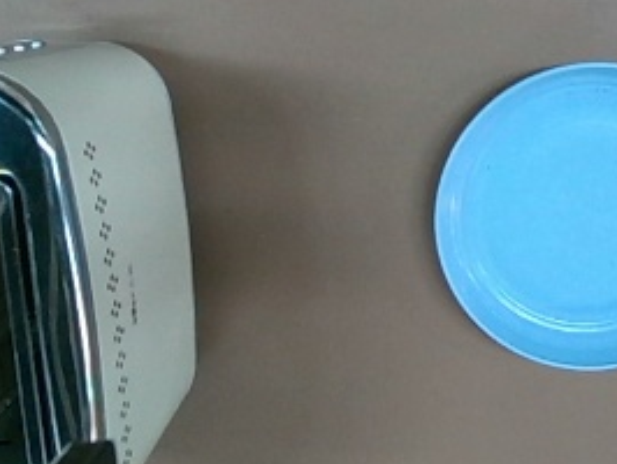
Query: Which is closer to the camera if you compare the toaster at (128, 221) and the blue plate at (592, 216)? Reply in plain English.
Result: Of the toaster at (128, 221) and the blue plate at (592, 216), nearest the camera position is the toaster.
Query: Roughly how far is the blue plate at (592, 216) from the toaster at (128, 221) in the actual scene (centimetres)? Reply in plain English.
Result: A string stretched from the blue plate at (592, 216) to the toaster at (128, 221) would measure 28.1 centimetres.
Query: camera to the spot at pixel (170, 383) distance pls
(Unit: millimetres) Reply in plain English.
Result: Looking through the camera, the spot at pixel (170, 383) is about 550 millimetres away.
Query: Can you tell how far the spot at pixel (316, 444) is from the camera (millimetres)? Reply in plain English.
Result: Along the camera's viewing axis, the spot at pixel (316, 444) is 635 millimetres out.
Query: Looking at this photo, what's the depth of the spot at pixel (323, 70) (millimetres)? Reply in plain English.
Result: The range from the camera to the spot at pixel (323, 70) is 562 millimetres.
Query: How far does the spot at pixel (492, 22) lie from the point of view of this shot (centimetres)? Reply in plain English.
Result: The distance from the camera to the spot at pixel (492, 22) is 53.9 centimetres.
